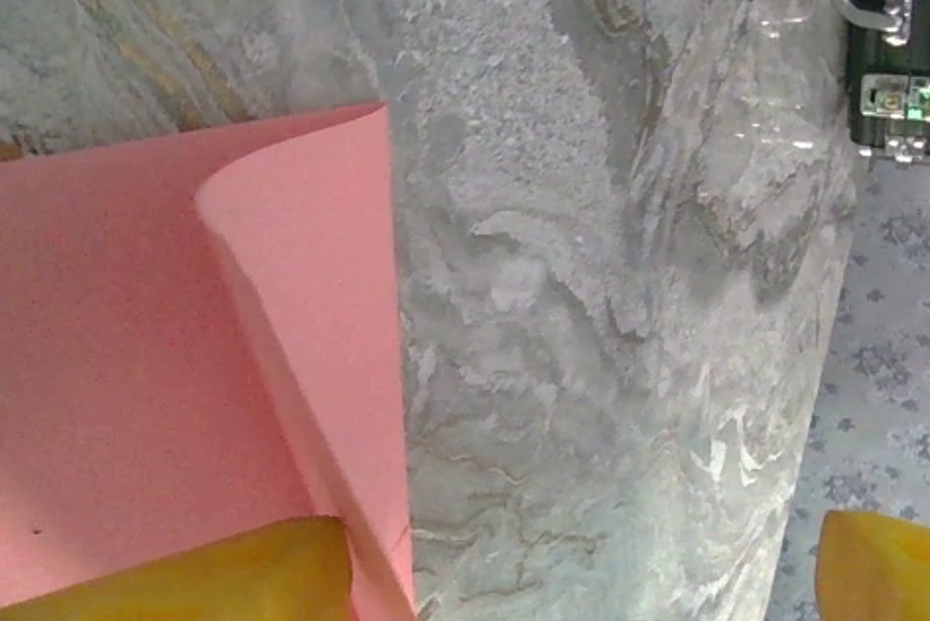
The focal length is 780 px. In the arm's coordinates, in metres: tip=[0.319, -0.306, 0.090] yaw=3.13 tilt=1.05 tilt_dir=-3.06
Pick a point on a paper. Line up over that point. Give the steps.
Paper: pixel (146, 328)
Spot straight below the gripper: (212, 405)
Gap right in the picture ≈ -0.007 m
Gap up in the picture ≈ 0.017 m
Picture right, in the arm's axes = (cos(yaw), sin(yaw)) = (cos(3.13), sin(3.13)) = (-1.000, 0.012)
Picture up, in the arm's axes = (-sin(yaw), cos(yaw)) = (-0.012, -1.000)
Move = gap right × picture right + gap up × picture up = -0.007 × (-1.000, 0.012) + 0.017 × (-0.012, -1.000) = (0.007, -0.017) m
Goal = tip + move = (0.319, -0.306) + (0.007, -0.017) = (0.326, -0.323) m
Distance to move = √(0.007² + (-0.017)²) = 0.018 m
Lined up already (within 0.02 m)? 0.018 < 0.02, so yes
